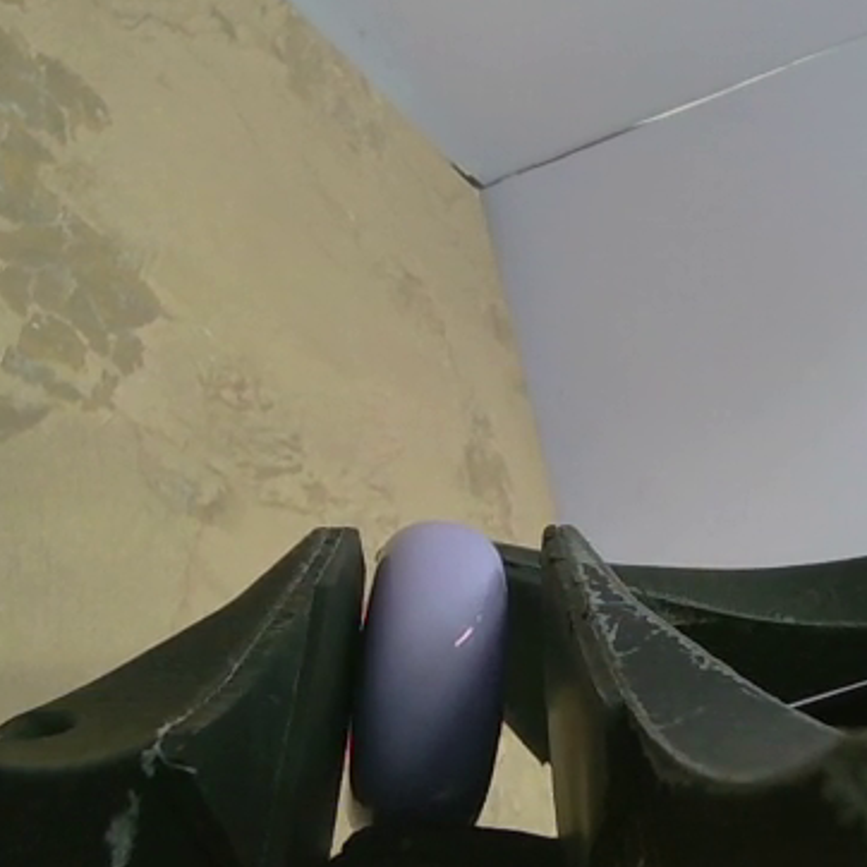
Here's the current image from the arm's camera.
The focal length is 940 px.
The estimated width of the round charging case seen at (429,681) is 2 centimetres.
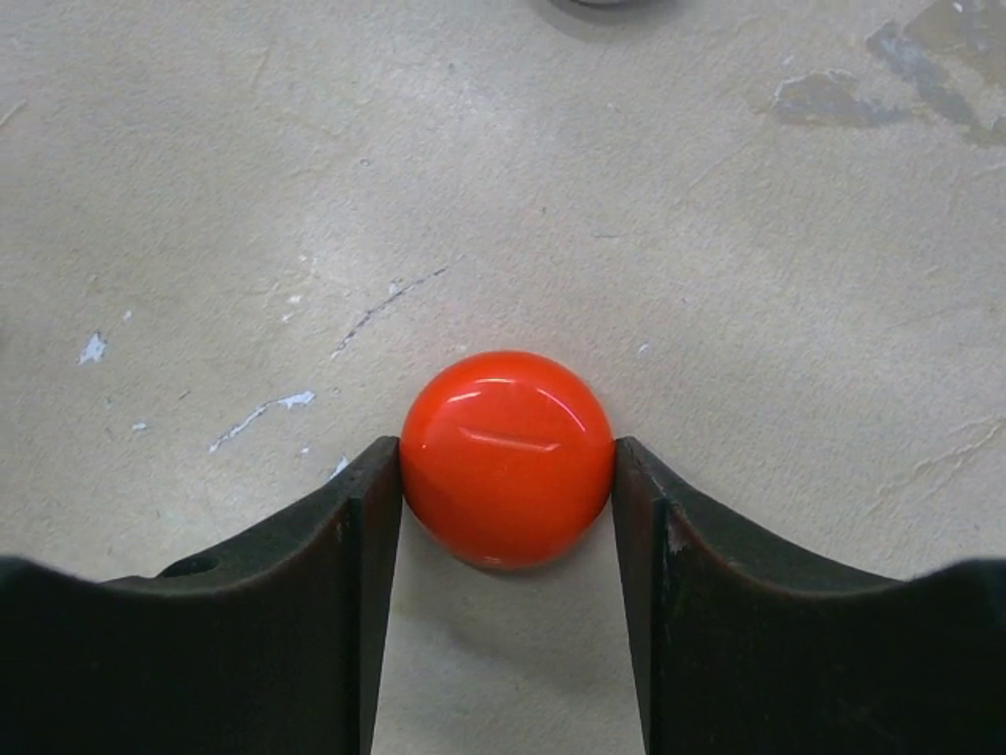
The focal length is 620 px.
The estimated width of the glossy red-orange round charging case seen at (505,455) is 5 centimetres.
